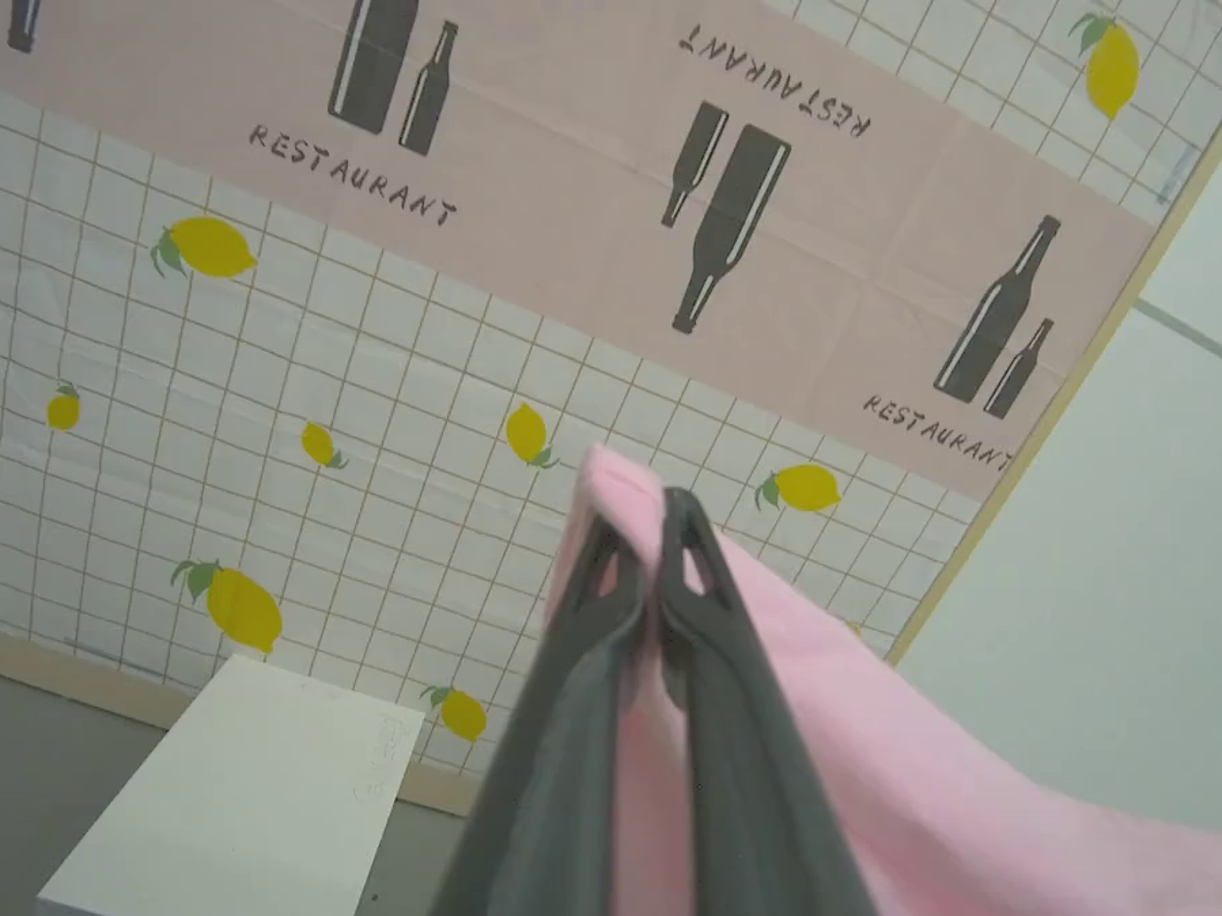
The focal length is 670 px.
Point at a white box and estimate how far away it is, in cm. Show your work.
Pixel: (219, 860)
Opposite edges: (113, 802), (361, 890)
Size in pixels = sqrt((361 - 113)^2 + (890 - 802)^2) = 263 px
Physical size: about 21.5 cm
Distance = focal length * physical size / size in pixels = 670 * 21.5 / 263 = 54.8 cm
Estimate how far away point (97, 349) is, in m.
0.593
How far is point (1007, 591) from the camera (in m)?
0.932
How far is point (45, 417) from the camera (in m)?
0.613
